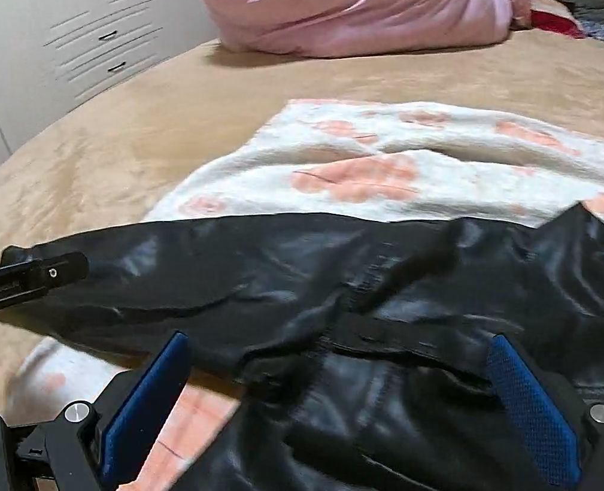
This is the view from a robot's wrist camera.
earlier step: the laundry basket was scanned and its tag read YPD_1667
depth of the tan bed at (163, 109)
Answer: Roughly 727 mm
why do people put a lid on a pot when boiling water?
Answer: it keeps the heat in so the water boils faster.
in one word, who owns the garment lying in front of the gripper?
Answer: can't tell
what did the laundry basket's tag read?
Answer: YPD_1667
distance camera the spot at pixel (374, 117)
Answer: Roughly 505 mm
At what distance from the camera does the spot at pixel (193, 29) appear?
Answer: Roughly 2050 mm
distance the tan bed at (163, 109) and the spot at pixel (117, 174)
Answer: Roughly 267 mm
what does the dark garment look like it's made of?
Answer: it looks like leather or a shiny imitation of it.
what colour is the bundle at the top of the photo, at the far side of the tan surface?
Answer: pink
